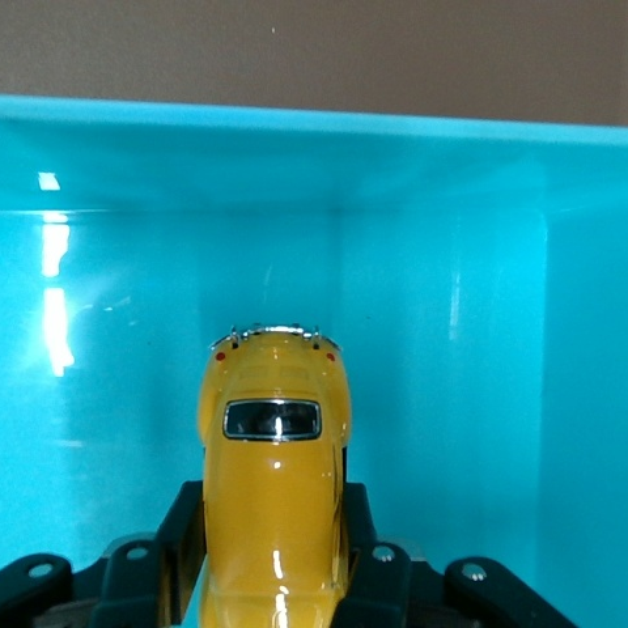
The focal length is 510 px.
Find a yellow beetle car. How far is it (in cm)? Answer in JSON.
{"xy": [272, 419], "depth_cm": 13.5}
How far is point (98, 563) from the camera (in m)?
0.121
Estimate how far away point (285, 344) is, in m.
0.149
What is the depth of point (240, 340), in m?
0.153
